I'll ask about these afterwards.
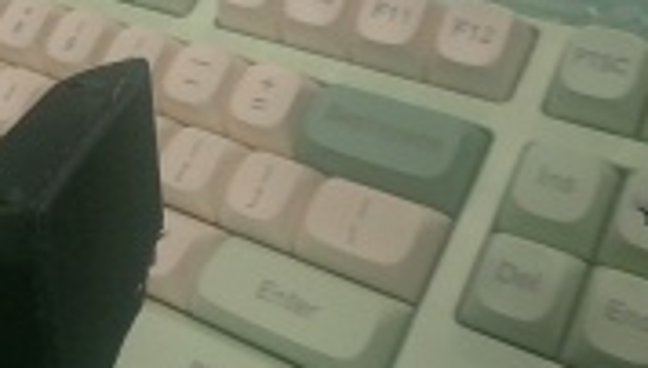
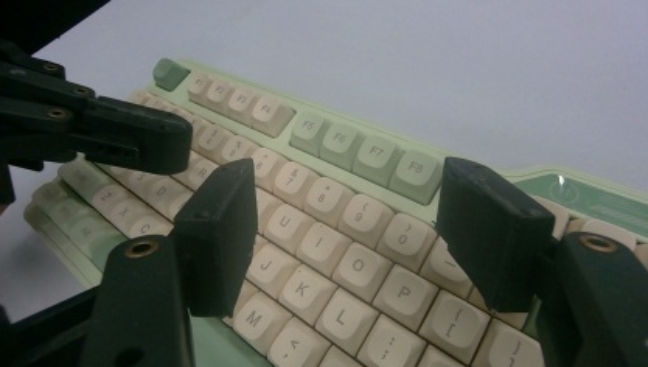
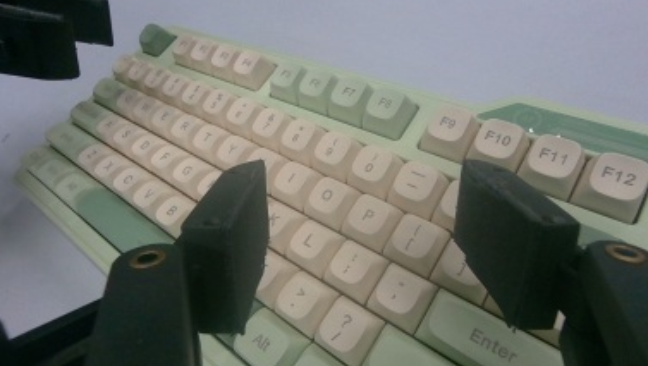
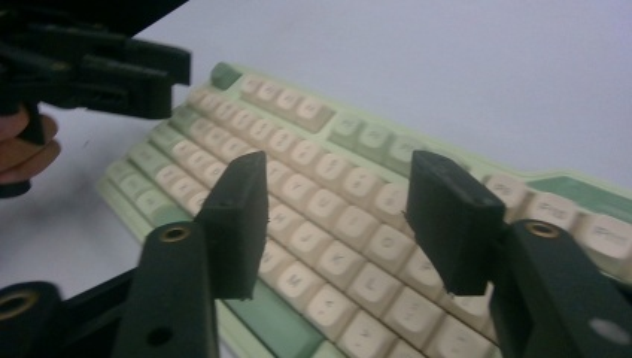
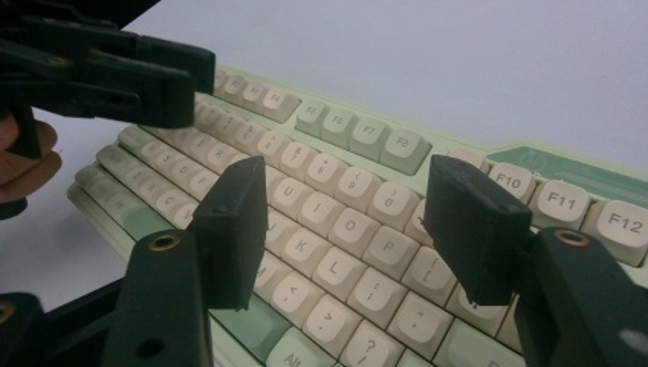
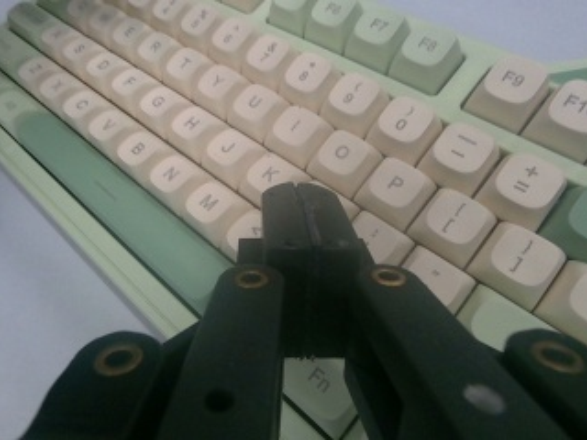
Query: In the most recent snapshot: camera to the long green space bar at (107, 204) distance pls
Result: Approximately 5.2 inches.
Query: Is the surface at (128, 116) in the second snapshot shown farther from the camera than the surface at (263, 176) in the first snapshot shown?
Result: No.
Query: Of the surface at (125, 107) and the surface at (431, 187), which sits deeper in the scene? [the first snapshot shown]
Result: The surface at (431, 187).
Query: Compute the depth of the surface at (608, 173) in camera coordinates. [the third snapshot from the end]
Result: Approximately 6.7 inches.
